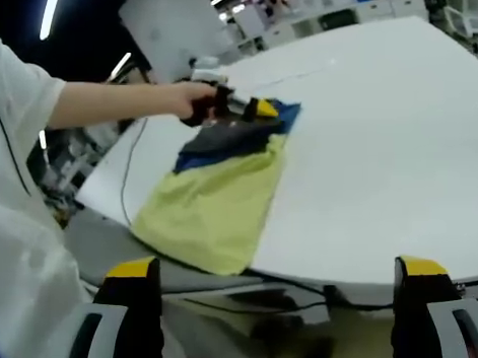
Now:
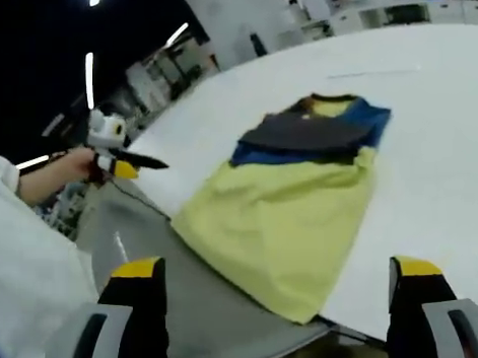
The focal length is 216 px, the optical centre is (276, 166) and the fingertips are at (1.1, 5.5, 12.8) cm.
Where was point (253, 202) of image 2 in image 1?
[192, 196]
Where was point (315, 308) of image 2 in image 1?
[244, 261]
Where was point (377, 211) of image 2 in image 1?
[286, 181]
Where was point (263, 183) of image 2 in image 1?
[199, 180]
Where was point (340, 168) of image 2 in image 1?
[256, 156]
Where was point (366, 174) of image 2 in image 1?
[277, 156]
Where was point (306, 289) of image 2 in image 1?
[236, 249]
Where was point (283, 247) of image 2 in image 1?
[216, 223]
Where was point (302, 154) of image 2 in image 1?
[228, 152]
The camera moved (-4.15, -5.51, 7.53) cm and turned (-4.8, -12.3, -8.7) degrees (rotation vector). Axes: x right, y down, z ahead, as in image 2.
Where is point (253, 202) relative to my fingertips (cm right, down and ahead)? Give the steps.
Match in image 1: (192, 196)
Lens distortion: small
Corrected for the turn = (192, 196) rotated by (4.8, 12.3, 8.7) degrees = (240, 168)
Disparity in y = 168 − 202 = -34 px
Pixels from centre = 168 − 166 = 2 px
Depth = (focal length × move down − pixels from centre × move ahead) ÷ disparity = (216 × (-5.51) − 2 × 7.53) ÷ (-34) = (-1190.16 − 15.06) ÷ (-34) = -1205.22 ÷ (-34) = 35.4 cm
Right of the camera = (x − centre x) × depth ÷ focal length = (253 − 276) × 35.4 ÷ 216 = -3.8 cm
Down from the camera = (y − centre y) × depth ÷ focal length = (202 − 166) × 35.4 ÷ 216 = 5.9 cm
Offset = (right, down, depth) − fingertips = (-3.8, 5.9, 35.4) − (1.1, 5.5, 12.8) = (-4.9, 0.4, 22.6) cm
If I closed now, would that point be between the fingertips? no
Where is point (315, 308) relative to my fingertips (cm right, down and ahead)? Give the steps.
Match in image 1: (244, 261)
Lens distortion: too large to triangulate
Estimated depth ≈ 19.4 cm
Right of the camera ≈ 4.2 cm
Down from the camera ≈ 15.2 cm
Offset = (right, down, depth) − fingertips = (4.2, 15.2, 19.4) − (1.1, 5.5, 12.8) = (3.1, 9.7, 6.6) cm
If I closed now, would that point be between the fingertips? no
